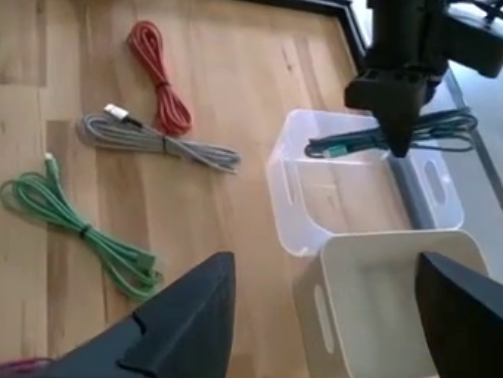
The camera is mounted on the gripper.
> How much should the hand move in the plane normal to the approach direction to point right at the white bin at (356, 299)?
right by 61 millimeters / down by 235 millimeters
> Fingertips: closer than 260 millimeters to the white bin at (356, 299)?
no
